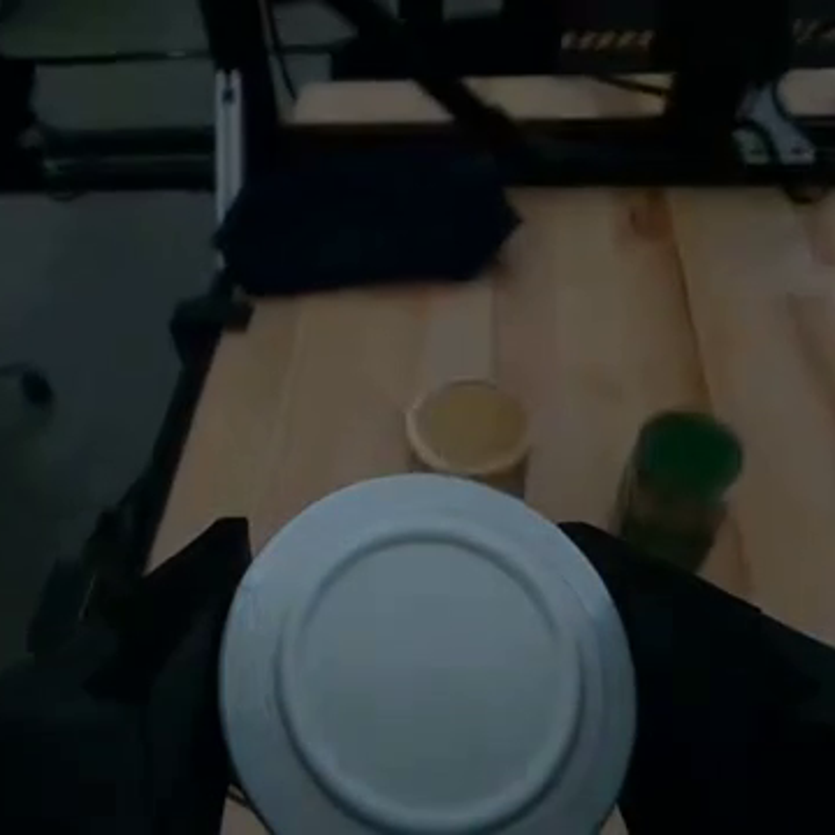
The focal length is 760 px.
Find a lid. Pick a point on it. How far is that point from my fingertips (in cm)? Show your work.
Where the fingertips would meet: at (418, 549), depth ≈ 10.9 cm
Lid: at (427, 669), depth ≈ 7.8 cm
Ahead = object depth − fingertip depth = 7.8 − 10.9 = -3.1 cm
Right of the fingertips ≈ -0.2 cm
Down from the fingertips ≈ 0.7 cm
Straight-line distance = √(ahead² + right² + down²) = √((-3.1)² + (-0.2)² + 0.7²) = 3.2 cm
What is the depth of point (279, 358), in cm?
54.3
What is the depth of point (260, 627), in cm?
8.0
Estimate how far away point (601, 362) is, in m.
0.51
